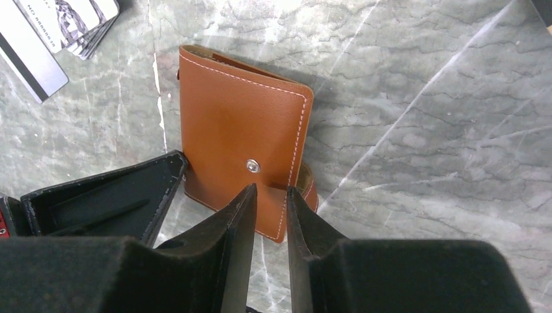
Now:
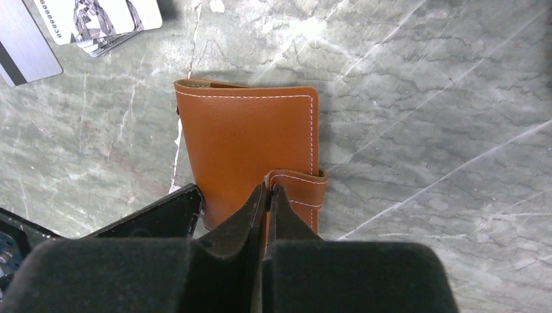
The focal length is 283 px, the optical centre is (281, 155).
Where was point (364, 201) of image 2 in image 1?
[337, 152]
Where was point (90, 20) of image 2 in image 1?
[69, 24]
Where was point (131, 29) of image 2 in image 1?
[98, 23]
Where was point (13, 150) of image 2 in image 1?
[53, 161]
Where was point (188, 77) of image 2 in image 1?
[154, 58]
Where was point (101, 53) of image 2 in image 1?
[88, 55]
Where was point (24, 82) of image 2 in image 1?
[46, 97]
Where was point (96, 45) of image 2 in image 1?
[80, 47]
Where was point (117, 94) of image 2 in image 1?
[108, 90]
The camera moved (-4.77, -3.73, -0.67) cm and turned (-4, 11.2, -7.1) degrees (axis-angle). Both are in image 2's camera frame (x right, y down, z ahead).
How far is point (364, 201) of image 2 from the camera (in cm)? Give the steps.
Same point in image 1: (337, 152)
Lens distortion: small
Without the rotation = (337, 152) rotated by (4, -11.2, 7.1) degrees = (282, 136)
Disparity in x = 282 - 364 = -82 px
Pixels from centre = 282 - 281 = 1 px
Depth = (focal length * move right - pixels from centre * move ahead) / disparity = (283 * (-4.77) - 1 * (-0.67)) / (-82) = (-1349.91 - (-0.67)) / (-82) = -1349.24 / (-82) = 16.5 cm
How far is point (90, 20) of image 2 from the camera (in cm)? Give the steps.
Same point in image 1: (69, 24)
Lens distortion: small
Without the rotation = (69, 24) rotated by (4, -11.2, 7.1) degrees = (-21, -65)
Disparity in x = -21 - 90 = -111 px
Pixels from centre = -21 - 281 = -302 px
Depth = (focal length * move right - pixels from centre * move ahead) / disparity = (283 * (-4.77) - (-302) * (-0.67)) / (-111) = (-1349.91 - 202.34) / (-111) = -1552.25 / (-111) = 14.0 cm
